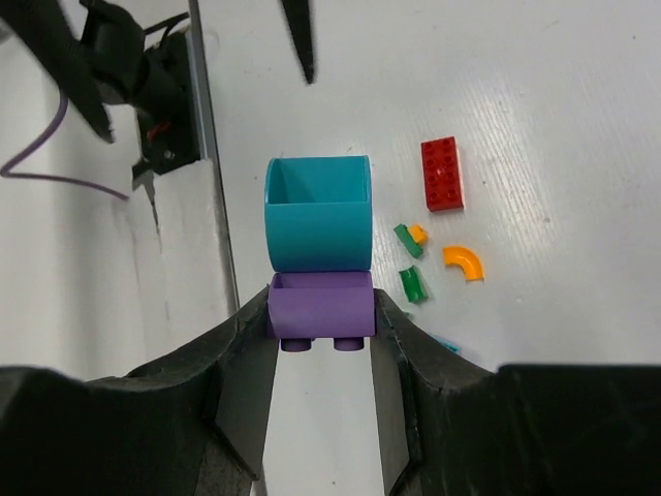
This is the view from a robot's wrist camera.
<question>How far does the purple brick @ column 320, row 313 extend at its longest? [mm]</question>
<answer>31</answer>
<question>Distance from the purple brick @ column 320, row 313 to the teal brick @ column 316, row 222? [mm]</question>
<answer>26</answer>
